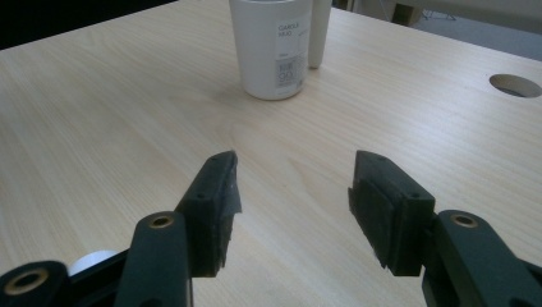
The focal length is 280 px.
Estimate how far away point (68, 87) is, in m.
0.314
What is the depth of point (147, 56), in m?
0.363
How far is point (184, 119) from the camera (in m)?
0.269
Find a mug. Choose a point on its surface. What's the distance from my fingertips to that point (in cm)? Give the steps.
Where the fingertips would meet: at (292, 169), depth ≈ 11.2 cm
Mug: at (275, 47), depth ≈ 24.4 cm
Forward = object depth - fingertip depth = 24.4 - 11.2 = 13.2 cm
Right of the fingertips ≈ -0.4 cm
Down from the fingertips ≈ -9.9 cm
Total distance = sqrt(forward^2 + right^2 + down^2) = sqrt(13.2^2 + (-0.4)^2 + (-9.9)^2) = 16.5 cm
